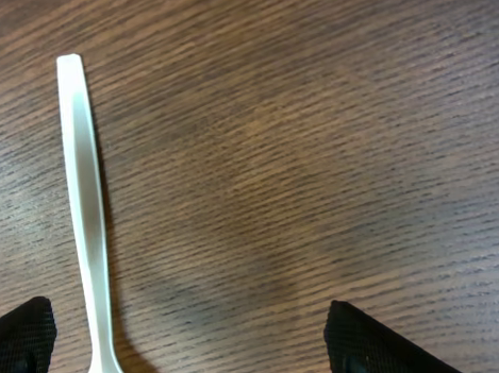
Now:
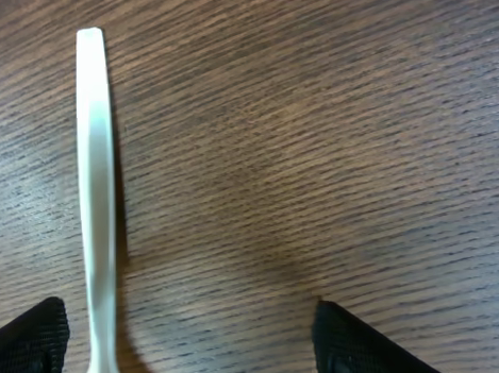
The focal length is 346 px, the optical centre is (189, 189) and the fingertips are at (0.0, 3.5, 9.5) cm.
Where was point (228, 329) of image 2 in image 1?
[206, 319]
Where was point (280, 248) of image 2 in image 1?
[249, 246]
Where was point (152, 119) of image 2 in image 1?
[132, 136]
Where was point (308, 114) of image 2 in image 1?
[267, 129]
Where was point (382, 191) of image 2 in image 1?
[333, 194]
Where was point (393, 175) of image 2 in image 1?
[342, 179]
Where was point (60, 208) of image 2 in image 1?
[49, 219]
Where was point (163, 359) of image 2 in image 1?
[149, 350]
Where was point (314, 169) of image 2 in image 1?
[275, 177]
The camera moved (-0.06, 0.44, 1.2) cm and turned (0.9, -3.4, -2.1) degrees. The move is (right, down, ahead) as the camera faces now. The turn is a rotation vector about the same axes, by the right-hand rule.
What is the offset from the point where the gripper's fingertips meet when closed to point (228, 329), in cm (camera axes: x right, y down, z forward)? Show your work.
In image 1: (206, 319)
Lens distortion: small
With the camera's turn undone = (206, 319) rotated by (-0.9, 3.4, 2.1) degrees = (222, 327)
Disparity in x = 222 - 228 = -6 px, too small to triangulate
Depth by eye ≈ 10.3 cm
Right of the camera = (x - centre x) × depth / focal length = (228 - 189) × 10.3 / 346 = 1.2 cm
Down from the camera = (y - centre y) × depth / focal length = (329 - 189) × 10.3 / 346 = 4.2 cm
From the fingertips = (right, down, depth) - fingertips = (1.2, 4.2, 10.3) - (0.0, 3.5, 9.5) = (1.2, 0.7, 0.8) cm
Between the fingers? yes
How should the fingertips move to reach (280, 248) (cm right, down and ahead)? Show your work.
In image 1: (249, 246)
Lens distortion: small, but the point shifts too little to triangulate reliably
Depth by eye ≈ 9.6 cm
Right of the camera = (x - centre x) × depth / focal length = (280 - 189) × 9.6 / 346 = 2.5 cm
Down from the camera = (y - centre y) × depth / focal length = (248 - 189) × 9.6 / 346 = 1.6 cm
From the fingertips = (right, down, depth) - fingertips = (2.5, 1.6, 9.6) - (0.0, 3.5, 9.5) = (2.5, -1.9, 0.1) cm
Between the fingers? maybe
